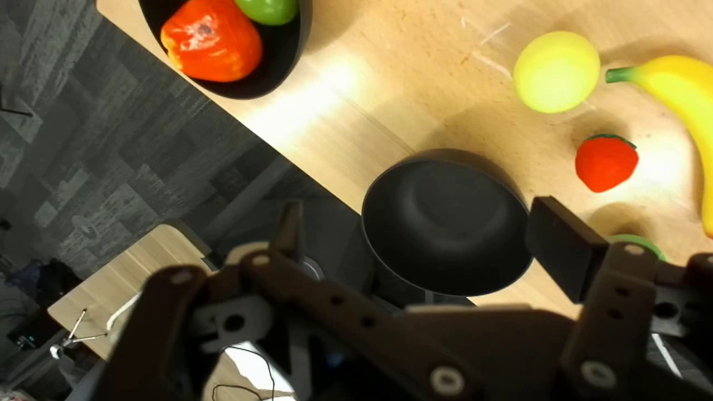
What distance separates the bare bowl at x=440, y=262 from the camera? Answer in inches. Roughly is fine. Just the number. 18
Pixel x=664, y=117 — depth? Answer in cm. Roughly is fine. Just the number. 33
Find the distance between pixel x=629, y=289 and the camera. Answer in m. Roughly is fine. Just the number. 0.09
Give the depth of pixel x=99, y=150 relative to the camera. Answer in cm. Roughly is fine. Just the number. 202
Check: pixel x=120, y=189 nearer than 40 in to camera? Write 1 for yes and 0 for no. 0
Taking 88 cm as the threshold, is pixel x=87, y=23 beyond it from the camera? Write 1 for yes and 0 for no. 1
